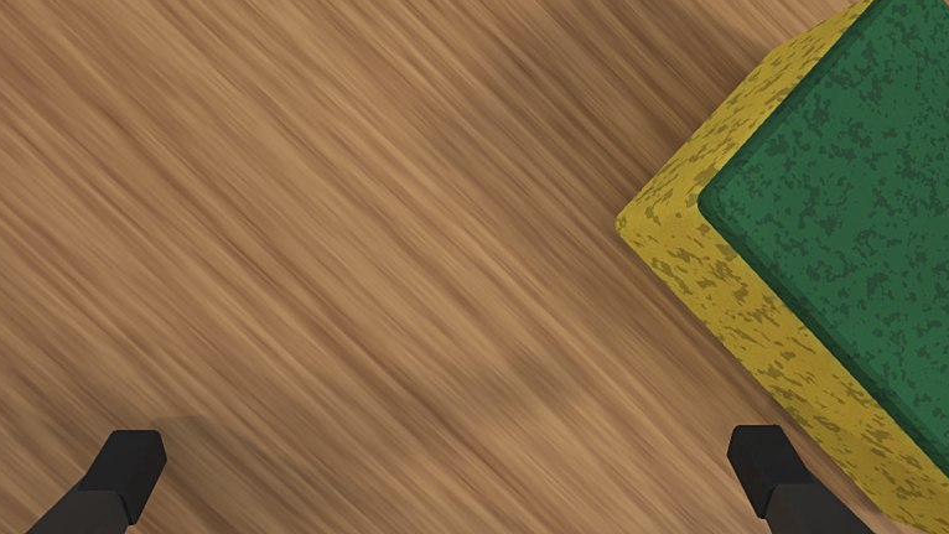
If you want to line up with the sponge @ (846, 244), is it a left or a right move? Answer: That's right.
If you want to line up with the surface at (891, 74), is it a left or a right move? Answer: That's right.
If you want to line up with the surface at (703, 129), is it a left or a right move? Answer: That's right.
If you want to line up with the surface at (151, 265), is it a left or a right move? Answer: That's left.
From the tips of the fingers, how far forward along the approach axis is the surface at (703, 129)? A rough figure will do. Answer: The surface at (703, 129): 5 centimeters.
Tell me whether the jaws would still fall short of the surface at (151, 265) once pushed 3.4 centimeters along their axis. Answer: nope
